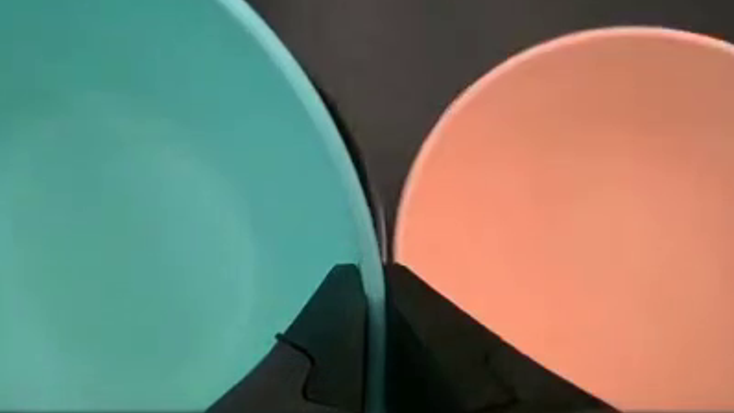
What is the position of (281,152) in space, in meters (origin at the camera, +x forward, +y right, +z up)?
(0.120, -0.018, 0.011)

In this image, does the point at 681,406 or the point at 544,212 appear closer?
the point at 681,406

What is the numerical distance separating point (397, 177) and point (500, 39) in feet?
0.267

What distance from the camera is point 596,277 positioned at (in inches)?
9.86

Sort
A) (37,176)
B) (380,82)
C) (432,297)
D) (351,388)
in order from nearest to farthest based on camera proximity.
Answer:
(351,388)
(432,297)
(37,176)
(380,82)

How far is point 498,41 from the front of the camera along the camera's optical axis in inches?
11.11

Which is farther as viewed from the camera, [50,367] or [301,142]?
[50,367]

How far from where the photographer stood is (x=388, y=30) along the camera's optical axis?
0.937 feet

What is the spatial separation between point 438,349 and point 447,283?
0.503 feet

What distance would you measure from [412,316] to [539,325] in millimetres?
175

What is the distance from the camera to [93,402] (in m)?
0.144

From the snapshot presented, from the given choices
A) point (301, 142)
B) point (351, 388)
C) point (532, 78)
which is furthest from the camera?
point (532, 78)

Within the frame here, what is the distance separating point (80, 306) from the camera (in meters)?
0.144

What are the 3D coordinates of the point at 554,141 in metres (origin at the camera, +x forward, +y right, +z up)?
(0.241, 0.073, 0.026)

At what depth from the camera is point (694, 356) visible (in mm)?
227

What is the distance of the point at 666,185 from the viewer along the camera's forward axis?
9.77 inches

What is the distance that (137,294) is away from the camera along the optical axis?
0.144 m

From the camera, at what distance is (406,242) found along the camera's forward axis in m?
0.199

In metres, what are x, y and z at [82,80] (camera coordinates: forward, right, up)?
(0.128, -0.065, 0.029)

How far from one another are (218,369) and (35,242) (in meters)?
0.056

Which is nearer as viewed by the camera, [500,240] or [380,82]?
[500,240]

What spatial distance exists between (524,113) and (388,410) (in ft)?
0.520

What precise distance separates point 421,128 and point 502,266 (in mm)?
76
